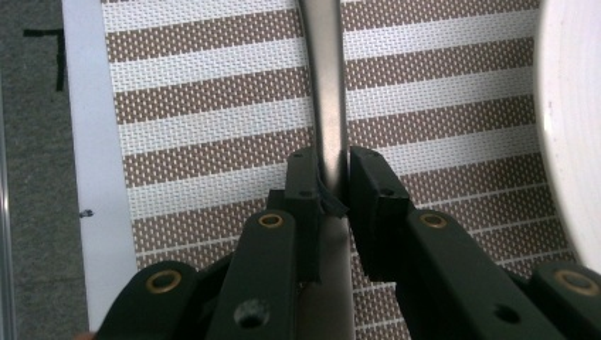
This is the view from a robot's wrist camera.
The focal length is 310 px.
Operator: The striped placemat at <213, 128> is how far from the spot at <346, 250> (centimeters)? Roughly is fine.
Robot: 6
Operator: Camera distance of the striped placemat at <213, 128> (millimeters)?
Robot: 110
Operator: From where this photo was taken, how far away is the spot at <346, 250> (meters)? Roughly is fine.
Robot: 0.09
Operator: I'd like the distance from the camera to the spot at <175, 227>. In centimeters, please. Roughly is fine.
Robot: 11
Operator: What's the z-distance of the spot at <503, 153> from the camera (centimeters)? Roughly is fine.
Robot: 12
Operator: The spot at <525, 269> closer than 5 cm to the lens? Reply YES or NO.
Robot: NO.
